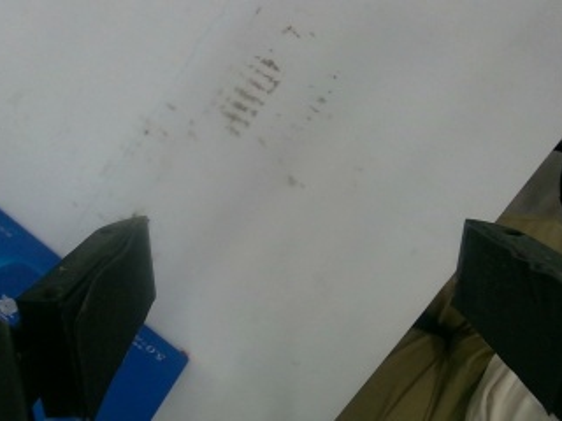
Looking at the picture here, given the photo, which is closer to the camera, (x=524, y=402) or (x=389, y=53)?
(x=389, y=53)

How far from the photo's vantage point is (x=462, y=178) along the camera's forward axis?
33.6cm

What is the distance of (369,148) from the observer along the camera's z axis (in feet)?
1.102

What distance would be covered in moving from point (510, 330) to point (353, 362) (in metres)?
0.289

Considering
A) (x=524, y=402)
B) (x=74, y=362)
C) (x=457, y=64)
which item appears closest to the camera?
(x=74, y=362)

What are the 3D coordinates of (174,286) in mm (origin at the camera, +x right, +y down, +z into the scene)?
(-97, 70, 344)

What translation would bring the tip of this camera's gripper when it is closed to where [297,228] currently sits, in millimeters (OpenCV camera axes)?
(9, 9, 226)

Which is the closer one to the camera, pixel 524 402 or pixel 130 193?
pixel 130 193

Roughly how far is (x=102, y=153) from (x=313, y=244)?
8.16 inches

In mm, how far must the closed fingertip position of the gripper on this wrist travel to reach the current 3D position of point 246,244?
231

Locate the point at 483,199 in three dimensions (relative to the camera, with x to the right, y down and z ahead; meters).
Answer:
(0.175, -0.010, 0.336)

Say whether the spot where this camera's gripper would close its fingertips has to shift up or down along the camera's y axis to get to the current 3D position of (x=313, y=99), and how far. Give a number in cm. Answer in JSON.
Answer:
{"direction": "up", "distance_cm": 10.5}

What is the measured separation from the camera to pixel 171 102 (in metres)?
0.336

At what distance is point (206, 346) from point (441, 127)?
0.937ft

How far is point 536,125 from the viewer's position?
0.333 m

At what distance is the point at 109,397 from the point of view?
246 mm

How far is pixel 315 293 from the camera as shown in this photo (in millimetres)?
343

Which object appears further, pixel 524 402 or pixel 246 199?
pixel 524 402

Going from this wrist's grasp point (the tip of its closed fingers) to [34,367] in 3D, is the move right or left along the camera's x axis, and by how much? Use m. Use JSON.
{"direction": "left", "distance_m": 0.046}

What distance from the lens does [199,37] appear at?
332mm

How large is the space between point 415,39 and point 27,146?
1.181ft

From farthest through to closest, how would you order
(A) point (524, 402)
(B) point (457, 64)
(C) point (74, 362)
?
(A) point (524, 402) > (B) point (457, 64) > (C) point (74, 362)

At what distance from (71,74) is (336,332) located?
33.4 centimetres

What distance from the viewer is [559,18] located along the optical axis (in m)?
0.328

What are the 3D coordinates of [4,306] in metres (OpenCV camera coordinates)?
(-0.185, 0.064, 0.245)

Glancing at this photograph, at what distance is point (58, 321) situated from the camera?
0.060m

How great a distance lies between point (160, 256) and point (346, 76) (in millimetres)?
230
